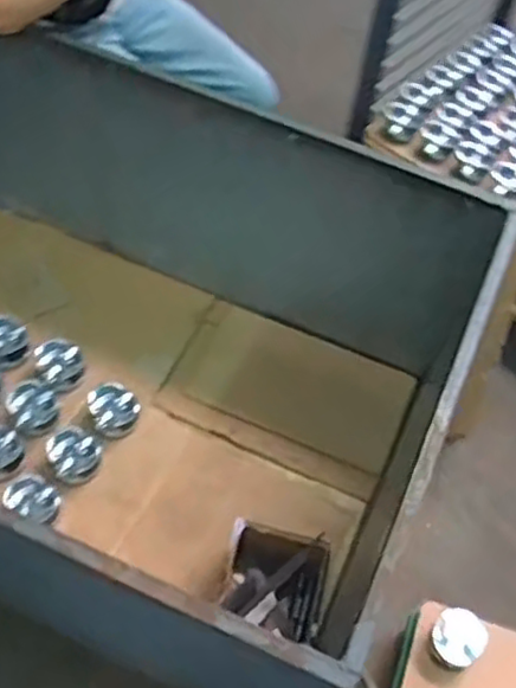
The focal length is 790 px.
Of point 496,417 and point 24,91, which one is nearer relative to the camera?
point 24,91

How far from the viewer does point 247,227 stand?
141.8 centimetres

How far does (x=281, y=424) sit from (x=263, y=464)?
0.796ft

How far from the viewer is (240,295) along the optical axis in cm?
152.9

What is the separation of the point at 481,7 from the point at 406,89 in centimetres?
31.7

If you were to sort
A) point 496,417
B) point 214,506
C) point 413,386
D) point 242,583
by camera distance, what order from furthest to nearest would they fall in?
point 496,417 > point 413,386 > point 214,506 > point 242,583

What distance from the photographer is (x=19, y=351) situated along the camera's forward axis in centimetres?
139.1

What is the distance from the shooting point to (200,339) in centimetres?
156.6

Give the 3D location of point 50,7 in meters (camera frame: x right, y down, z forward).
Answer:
(-0.314, -0.508, 1.211)

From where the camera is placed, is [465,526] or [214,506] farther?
[465,526]

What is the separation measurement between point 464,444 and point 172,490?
0.629m

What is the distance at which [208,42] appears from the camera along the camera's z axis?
4.790 feet

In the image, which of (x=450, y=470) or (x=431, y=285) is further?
(x=450, y=470)

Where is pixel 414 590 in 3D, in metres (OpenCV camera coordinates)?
(0.316, 0.496, 1.562)

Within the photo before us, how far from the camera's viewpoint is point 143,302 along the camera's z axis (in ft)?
5.245

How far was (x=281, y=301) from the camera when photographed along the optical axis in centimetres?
150.2

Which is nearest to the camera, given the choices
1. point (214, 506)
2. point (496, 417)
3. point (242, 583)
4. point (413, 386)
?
point (242, 583)

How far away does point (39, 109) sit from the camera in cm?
140.3

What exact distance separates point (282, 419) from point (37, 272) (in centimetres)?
57.8

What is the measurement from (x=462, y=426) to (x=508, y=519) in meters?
0.209

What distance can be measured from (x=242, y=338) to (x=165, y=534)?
0.434 m

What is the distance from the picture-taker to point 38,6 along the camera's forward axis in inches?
47.59

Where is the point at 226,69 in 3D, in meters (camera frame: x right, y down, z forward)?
(-0.058, -0.507, 1.468)
